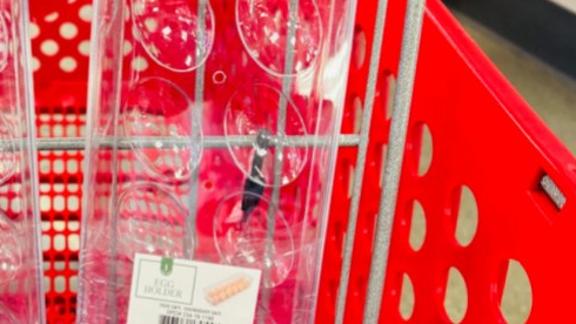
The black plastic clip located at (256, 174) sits 0.688m from the camera.
